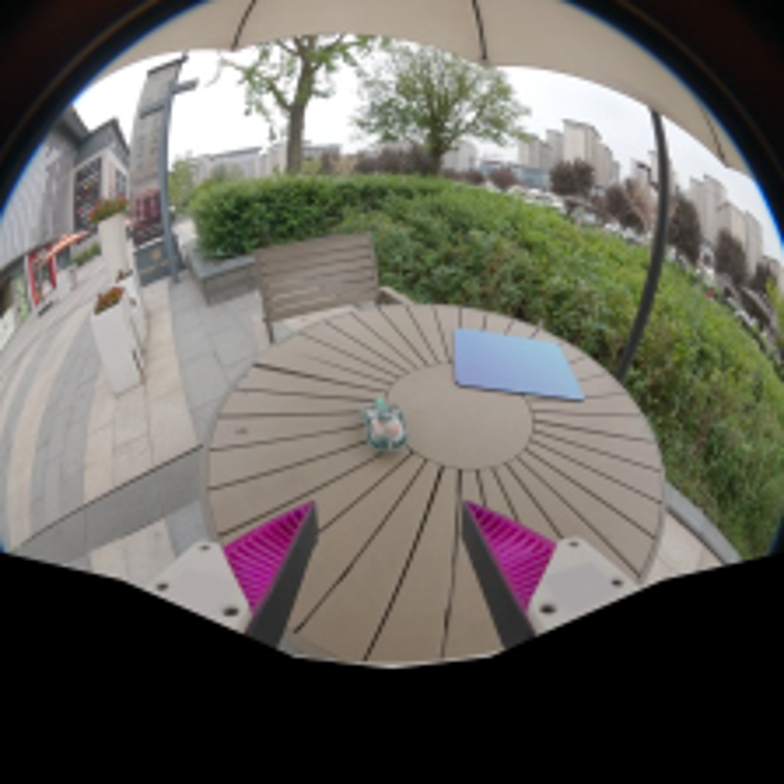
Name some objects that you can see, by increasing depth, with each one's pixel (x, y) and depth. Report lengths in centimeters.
small teal figurine: [386, 432], 41.3 cm
blue folder: [488, 362], 58.3 cm
brown wooden chair: [330, 271], 111.7 cm

